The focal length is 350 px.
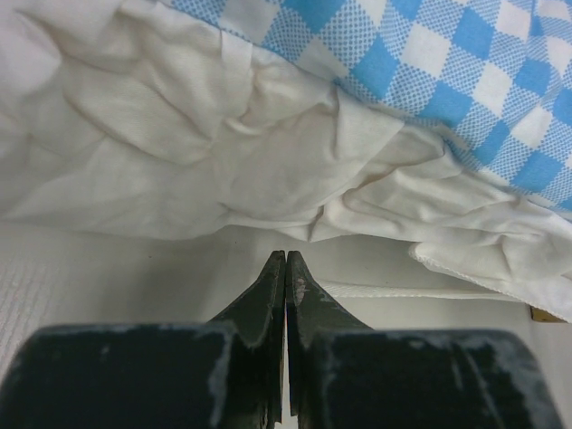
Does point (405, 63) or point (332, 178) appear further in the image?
point (332, 178)

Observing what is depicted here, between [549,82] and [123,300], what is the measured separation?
0.156 meters

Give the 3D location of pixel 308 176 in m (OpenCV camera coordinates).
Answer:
(0.007, -0.011, 0.107)

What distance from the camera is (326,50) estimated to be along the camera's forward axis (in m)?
0.076

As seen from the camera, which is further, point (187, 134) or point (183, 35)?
point (187, 134)

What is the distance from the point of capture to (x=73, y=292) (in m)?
0.133

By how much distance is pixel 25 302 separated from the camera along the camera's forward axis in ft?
0.411

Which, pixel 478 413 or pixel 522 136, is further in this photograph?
pixel 522 136

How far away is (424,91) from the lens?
0.256 ft

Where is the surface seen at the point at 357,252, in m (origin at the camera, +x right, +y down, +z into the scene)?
(0.041, 0.022, 0.201)

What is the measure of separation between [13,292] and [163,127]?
0.084 m

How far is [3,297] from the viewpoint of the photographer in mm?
123

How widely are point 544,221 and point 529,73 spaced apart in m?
0.050

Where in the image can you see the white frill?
(224, 151)

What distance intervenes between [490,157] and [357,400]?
0.268ft

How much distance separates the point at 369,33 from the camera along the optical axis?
0.072m

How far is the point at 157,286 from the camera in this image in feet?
0.484

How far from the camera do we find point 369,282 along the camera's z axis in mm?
201
